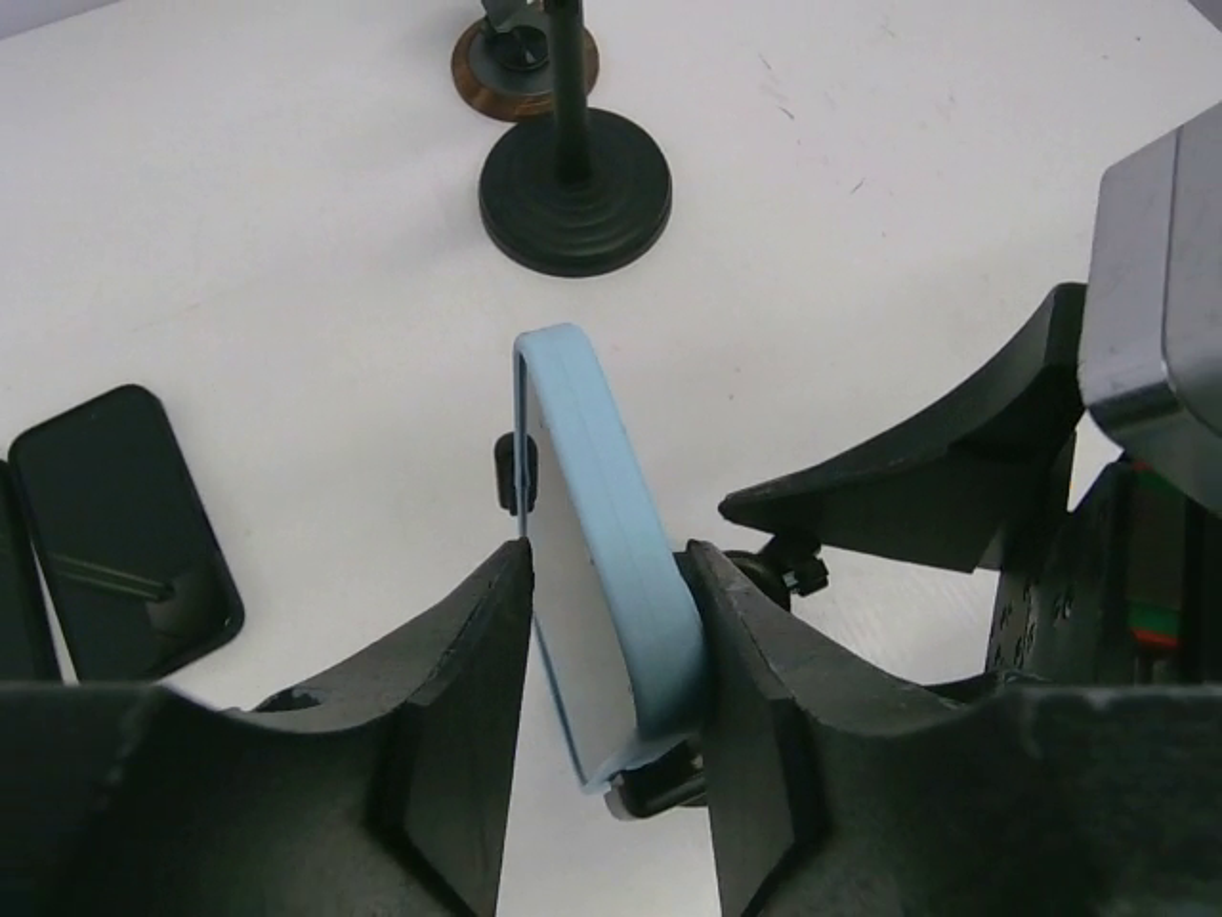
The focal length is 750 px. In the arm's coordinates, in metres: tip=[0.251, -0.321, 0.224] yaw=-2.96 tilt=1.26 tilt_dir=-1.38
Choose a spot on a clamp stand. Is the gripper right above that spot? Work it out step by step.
Clamp stand: pixel (575, 186)
Where the gripper would land: (607, 557)
Error right in the image ≈ -0.024 m
Error up in the image ≈ 0.264 m
Image right, in the arm's axes = (cos(yaw), sin(yaw)) = (cos(-2.96), sin(-2.96)) = (-0.984, -0.181)
Image up, in the arm's axes = (-sin(yaw), cos(yaw)) = (0.181, -0.984)
Move = error right · image right + error up · image up = -0.024 · (-0.984, -0.181) + 0.264 · (0.181, -0.984) = (0.071, -0.255) m
Goal = tip + move = (0.251, -0.321) + (0.071, -0.255) = (0.322, -0.576) m
Distance to move = √(0.071² + (-0.255)²) = 0.265 m
Lined up (within 0.02 m)? 0.265 ≥ 0.02, so no
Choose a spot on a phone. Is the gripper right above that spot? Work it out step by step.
Phone: pixel (146, 600)
Where the gripper would land: (607, 557)
Error right in the image ≈ -0.221 m
Error up in the image ≈ 0.031 m, after correcting for the viewing angle (in raw pixels, the point is below the landing spot)
Image right, in the arm's axes = (cos(yaw), sin(yaw)) = (cos(-2.96), sin(-2.96)) = (-0.984, -0.181)
Image up, in the arm's axes = (-sin(yaw), cos(yaw)) = (0.181, -0.984)
Move = error right · image right + error up · image up = -0.221 · (-0.984, -0.181) + 0.031 · (0.181, -0.984) = (0.223, 0.009) m
Goal = tip + move = (0.251, -0.321) + (0.223, 0.009) = (0.474, -0.312) m
Distance to move = √(0.223² + 0.009²) = 0.223 m
Lined up (within 0.02 m)? 0.223 ≥ 0.02, so no
